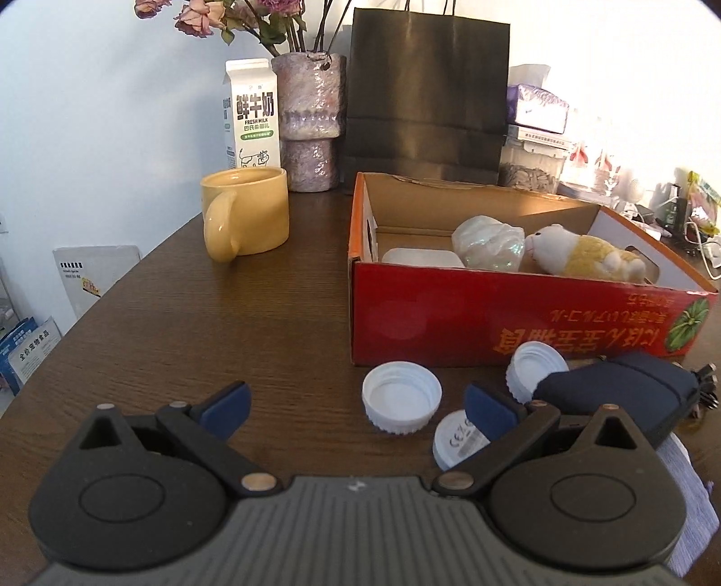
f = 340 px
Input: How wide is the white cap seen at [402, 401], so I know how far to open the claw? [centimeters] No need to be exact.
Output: 4 centimeters, roughly.
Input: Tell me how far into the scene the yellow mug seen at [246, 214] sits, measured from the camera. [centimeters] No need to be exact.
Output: Depth: 31 centimeters.
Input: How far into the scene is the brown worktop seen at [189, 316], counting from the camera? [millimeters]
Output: Its depth is about 246 millimeters.
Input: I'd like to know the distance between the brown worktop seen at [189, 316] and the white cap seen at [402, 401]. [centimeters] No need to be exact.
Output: 18 centimeters or so.
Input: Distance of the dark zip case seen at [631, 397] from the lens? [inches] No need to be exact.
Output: Around 5 inches.
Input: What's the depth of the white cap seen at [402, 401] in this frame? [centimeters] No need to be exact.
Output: 16 centimeters, roughly.
